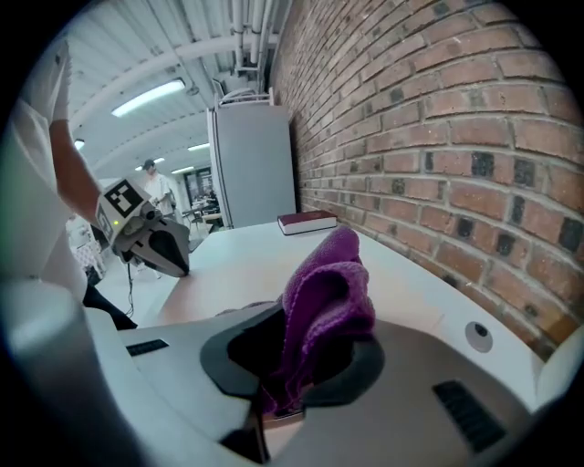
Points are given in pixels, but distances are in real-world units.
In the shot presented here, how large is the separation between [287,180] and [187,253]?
90.5 centimetres

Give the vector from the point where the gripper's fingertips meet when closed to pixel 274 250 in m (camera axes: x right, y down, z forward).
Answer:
(-0.051, -0.003, 0.310)

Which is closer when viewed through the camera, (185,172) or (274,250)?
(274,250)

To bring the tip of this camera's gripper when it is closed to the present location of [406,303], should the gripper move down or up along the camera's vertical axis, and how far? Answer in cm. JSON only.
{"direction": "down", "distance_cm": 6.4}

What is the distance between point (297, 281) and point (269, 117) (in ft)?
3.718

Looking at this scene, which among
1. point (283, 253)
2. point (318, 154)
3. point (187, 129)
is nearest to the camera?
point (283, 253)

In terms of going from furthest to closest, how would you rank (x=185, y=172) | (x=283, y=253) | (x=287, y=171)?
(x=185, y=172) > (x=287, y=171) > (x=283, y=253)

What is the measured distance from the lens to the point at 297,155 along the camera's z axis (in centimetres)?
99.5

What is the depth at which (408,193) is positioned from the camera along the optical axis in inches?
10.69

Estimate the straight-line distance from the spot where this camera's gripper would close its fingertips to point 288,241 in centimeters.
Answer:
36.5

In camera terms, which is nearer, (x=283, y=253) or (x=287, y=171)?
(x=283, y=253)

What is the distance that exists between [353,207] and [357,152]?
202mm

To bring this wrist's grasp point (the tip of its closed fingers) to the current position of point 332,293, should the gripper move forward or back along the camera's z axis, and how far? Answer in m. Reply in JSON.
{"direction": "back", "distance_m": 0.023}

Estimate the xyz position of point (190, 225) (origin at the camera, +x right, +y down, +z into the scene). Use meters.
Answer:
(-2.797, -0.225, 3.226)

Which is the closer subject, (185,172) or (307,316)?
(307,316)

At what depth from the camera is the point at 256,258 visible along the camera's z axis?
1.238 feet

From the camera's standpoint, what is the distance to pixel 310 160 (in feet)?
2.617

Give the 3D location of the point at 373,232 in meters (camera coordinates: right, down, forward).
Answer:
(0.267, -0.006, 0.417)

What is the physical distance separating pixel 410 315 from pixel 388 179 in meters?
0.334

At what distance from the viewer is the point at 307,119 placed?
28.01 inches

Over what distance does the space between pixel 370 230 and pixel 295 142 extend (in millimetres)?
956

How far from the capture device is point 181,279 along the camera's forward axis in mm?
201

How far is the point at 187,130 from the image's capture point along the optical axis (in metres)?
2.745

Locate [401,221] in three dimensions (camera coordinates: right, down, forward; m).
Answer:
(0.286, -0.034, 0.305)

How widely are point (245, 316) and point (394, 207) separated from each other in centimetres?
41.2

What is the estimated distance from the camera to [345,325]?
0.221ft

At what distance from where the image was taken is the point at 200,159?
11.633 ft
